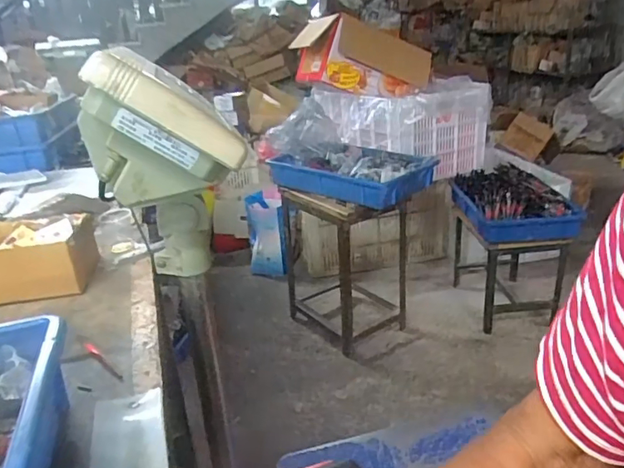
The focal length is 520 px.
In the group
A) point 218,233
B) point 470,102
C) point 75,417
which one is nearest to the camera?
point 75,417

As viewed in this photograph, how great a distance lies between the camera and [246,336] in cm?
171.5

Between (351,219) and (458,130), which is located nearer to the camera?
(351,219)

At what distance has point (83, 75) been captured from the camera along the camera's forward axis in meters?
0.426

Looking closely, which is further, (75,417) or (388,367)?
(388,367)

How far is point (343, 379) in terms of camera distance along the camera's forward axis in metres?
1.456

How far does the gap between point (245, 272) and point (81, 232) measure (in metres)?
1.399

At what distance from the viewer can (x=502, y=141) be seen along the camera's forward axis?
2617mm

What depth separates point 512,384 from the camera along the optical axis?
1.346 metres

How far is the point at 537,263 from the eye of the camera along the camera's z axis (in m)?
2.005

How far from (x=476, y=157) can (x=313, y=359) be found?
3.175 feet

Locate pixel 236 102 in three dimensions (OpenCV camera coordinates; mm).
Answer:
(-401, -700, 2790)

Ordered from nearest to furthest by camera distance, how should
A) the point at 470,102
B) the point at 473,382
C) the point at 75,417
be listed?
1. the point at 75,417
2. the point at 473,382
3. the point at 470,102

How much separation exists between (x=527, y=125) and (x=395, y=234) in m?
1.177

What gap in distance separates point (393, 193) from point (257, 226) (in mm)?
827

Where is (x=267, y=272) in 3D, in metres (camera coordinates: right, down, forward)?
(-0.176, 0.152, 2.066)

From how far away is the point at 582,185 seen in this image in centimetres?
222.3

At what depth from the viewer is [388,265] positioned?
2.038 metres

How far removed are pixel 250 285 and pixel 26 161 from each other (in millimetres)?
971

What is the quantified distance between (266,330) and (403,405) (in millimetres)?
524

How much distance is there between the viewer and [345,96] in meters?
2.000

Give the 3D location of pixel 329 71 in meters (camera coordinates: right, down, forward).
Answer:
(0.062, -0.590, 1.902)

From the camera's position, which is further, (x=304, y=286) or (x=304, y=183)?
(x=304, y=286)
